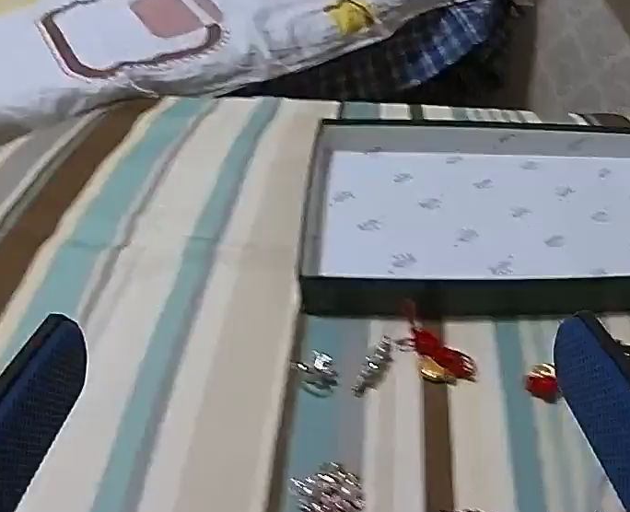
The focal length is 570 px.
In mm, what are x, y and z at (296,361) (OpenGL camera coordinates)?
(-12, -67, -356)

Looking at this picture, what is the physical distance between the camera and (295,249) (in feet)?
1.425

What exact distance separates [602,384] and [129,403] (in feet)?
0.971

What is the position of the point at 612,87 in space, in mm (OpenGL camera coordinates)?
(620, 329, -1026)

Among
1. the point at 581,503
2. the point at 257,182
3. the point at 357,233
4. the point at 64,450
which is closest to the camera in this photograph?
the point at 581,503

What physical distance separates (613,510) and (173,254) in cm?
35.1

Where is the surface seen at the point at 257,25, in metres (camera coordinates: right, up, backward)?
(-0.088, 0.344, -0.800)

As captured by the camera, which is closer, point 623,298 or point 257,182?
point 623,298

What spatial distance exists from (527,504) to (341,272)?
21.1 cm

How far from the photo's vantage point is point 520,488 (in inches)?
11.09

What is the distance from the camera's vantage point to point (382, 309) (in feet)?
1.237

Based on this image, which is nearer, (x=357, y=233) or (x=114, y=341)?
(x=114, y=341)

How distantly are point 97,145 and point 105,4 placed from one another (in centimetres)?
34.9

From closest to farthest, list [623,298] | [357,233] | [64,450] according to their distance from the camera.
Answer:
[64,450]
[623,298]
[357,233]

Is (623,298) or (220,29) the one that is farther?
(220,29)

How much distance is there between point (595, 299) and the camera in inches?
14.22

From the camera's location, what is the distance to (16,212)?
0.471 metres

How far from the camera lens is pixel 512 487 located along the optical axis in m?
0.283

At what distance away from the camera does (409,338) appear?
0.368m

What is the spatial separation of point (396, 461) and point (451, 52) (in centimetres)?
83.3

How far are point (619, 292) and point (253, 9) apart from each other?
2.270 ft

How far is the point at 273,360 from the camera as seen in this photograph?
0.357 metres

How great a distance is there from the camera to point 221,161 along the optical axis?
527 millimetres
